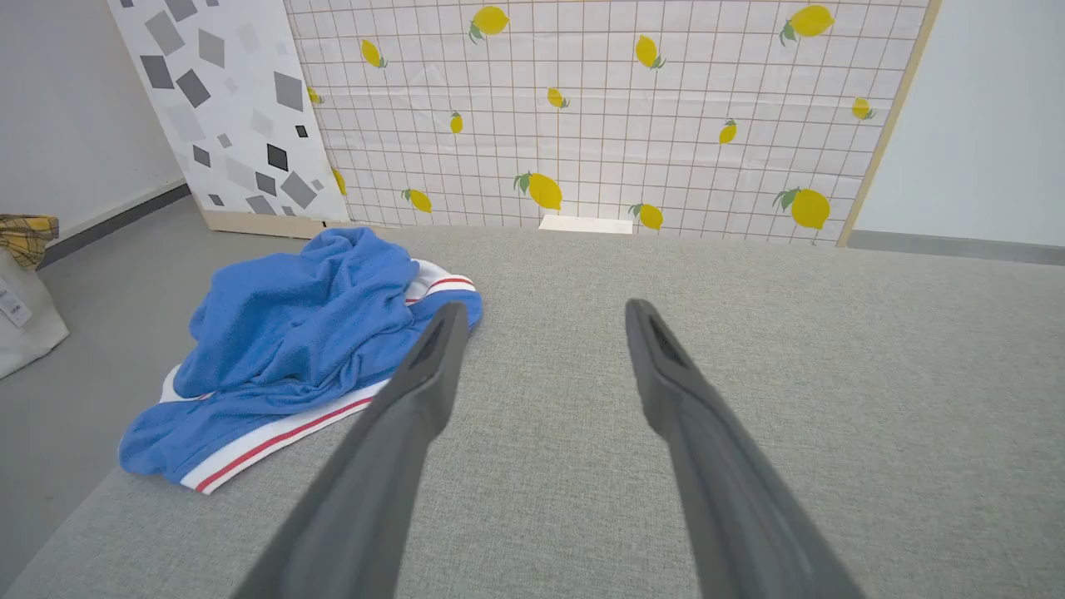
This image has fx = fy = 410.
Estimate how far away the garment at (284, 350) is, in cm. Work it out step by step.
Real span: about 12.6 cm
Edges: (237, 264), (325, 425)
Apparent span = sqrt((325 - 237)^2 + (425 - 264)^2) = 183 px
Depth = focal length * real span / apparent span = 410 * 12.6 / 183 = 28.2 cm
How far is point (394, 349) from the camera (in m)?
0.29
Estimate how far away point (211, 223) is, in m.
1.30
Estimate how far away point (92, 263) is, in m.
1.21
